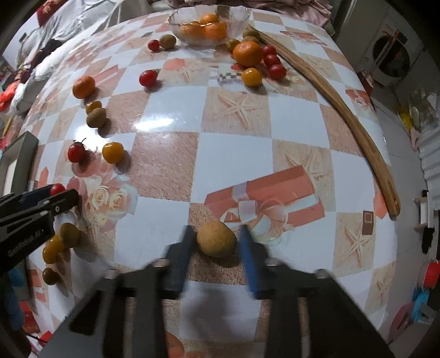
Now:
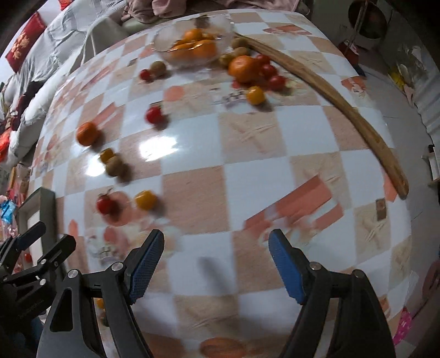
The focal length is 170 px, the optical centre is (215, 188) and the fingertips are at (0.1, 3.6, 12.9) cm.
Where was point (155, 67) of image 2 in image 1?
[164, 39]
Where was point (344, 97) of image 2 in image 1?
[345, 101]
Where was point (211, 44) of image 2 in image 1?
[221, 25]
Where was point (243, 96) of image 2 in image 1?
[240, 77]
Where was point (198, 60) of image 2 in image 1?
[206, 40]
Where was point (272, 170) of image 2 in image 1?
[252, 148]
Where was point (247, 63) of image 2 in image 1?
[251, 48]
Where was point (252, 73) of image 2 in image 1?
[254, 58]
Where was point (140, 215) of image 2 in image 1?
[105, 169]
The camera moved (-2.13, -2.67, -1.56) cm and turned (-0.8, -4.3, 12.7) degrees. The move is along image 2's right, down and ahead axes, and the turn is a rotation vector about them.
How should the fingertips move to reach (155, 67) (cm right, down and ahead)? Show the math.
Match in image 1: (164, 39)
Lens distortion: too large to triangulate
Depth ≈ 19.0 cm
Right of the camera ≈ -8.9 cm
Down from the camera ≈ -17.6 cm
From the fingertips = (right, down, depth) - fingertips = (-8.9, -17.6, 19.0) - (0.1, 3.6, 12.9) = (-9.0, -21.2, 6.1) cm
Would the fingertips close on that exact spot? no
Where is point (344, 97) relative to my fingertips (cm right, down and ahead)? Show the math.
Match in image 1: (345, 101)
Lens distortion: too large to triangulate
Depth ≈ 15.7 cm
Right of the camera ≈ 17.6 cm
Down from the camera ≈ -12.5 cm
From the fingertips = (right, down, depth) - fingertips = (17.6, -12.5, 15.7) - (0.1, 3.6, 12.9) = (17.5, -16.1, 2.8) cm
Would the fingertips close on that exact spot? no
